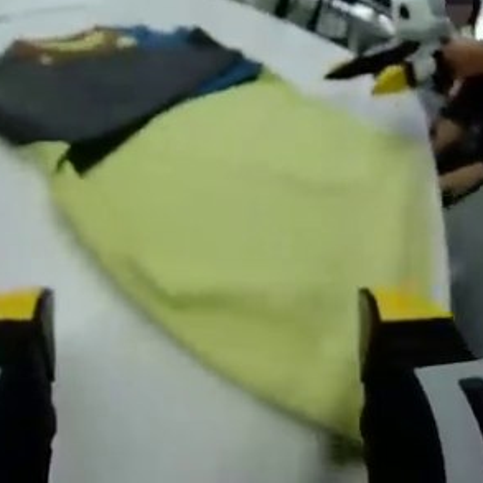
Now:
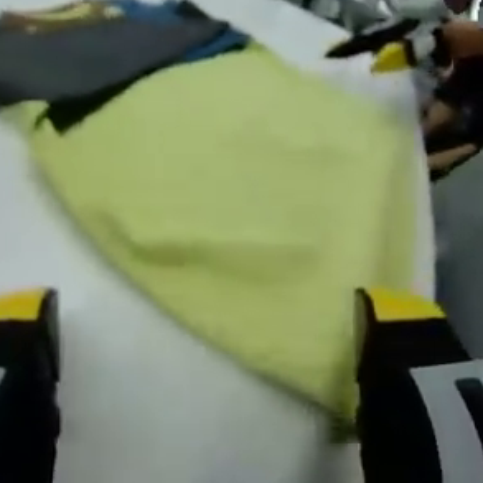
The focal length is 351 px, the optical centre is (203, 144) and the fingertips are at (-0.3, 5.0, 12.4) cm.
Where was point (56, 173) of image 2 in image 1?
[79, 217]
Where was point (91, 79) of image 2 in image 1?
[108, 115]
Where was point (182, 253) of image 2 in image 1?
[205, 297]
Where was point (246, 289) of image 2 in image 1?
[266, 328]
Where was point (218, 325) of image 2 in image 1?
[240, 365]
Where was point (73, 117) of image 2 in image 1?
[93, 158]
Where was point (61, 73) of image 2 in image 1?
[77, 108]
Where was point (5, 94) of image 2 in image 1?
[21, 130]
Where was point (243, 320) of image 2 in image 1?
[261, 358]
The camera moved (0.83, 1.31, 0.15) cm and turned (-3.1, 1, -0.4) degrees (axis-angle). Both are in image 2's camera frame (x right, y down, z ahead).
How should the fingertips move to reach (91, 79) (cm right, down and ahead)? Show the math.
In image 1: (108, 115)
Lens distortion: too large to triangulate
Depth ≈ 24.5 cm
Right of the camera ≈ -8.2 cm
Down from the camera ≈ -4.7 cm
From the fingertips = (right, down, depth) - fingertips = (-8.2, -4.7, 24.5) - (-0.3, 5.0, 12.4) = (-7.9, -9.7, 12.1) cm
Between the fingers? no
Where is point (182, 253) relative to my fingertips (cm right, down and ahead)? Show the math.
In image 1: (205, 297)
Lens distortion: too large to triangulate
Depth ≈ 16.1 cm
Right of the camera ≈ -1.0 cm
Down from the camera ≈ 5.2 cm
From the fingertips = (right, down, depth) - fingertips = (-1.0, 5.2, 16.1) - (-0.3, 5.0, 12.4) = (-0.7, 0.2, 3.7) cm
Between the fingers? no
